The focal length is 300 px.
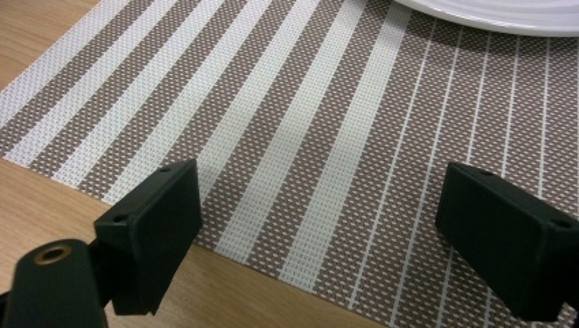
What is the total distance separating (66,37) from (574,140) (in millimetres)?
225

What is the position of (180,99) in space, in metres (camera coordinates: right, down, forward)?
(-0.045, -0.027, 0.124)

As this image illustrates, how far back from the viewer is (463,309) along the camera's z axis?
0.088m

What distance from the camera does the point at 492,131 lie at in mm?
116

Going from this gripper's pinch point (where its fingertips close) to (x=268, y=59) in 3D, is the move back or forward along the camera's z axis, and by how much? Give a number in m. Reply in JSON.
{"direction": "forward", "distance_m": 0.021}

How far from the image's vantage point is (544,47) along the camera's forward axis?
13.5 cm

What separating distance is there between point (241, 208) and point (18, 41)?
13.9 centimetres

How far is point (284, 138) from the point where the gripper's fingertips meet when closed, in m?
0.019

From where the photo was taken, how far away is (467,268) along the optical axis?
9.4cm

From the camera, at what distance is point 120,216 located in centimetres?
6.0

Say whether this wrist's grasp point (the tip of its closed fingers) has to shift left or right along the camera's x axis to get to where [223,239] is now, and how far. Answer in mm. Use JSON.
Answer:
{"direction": "left", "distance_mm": 31}

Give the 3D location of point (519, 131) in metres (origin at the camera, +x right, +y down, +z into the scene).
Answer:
(0.091, -0.012, 0.116)

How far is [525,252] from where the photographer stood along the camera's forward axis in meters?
0.060

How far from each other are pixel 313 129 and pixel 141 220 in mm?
74

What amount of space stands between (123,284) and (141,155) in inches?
2.47

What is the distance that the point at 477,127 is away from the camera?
117 millimetres

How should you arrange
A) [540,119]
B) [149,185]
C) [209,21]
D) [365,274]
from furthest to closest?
1. [209,21]
2. [540,119]
3. [365,274]
4. [149,185]

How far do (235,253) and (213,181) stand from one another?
0.027 meters

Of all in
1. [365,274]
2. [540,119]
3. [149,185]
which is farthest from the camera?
[540,119]

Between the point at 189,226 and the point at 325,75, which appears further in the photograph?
the point at 325,75

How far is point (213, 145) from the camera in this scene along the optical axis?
114mm

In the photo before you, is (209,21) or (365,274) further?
(209,21)

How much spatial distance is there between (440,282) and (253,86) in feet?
0.327

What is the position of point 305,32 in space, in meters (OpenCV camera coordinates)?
(0.008, -0.063, 0.141)

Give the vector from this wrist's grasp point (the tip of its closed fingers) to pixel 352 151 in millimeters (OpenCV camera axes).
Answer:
(15, -11, 0)

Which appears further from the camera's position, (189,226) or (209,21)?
(209,21)

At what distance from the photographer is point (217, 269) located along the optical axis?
0.310 feet
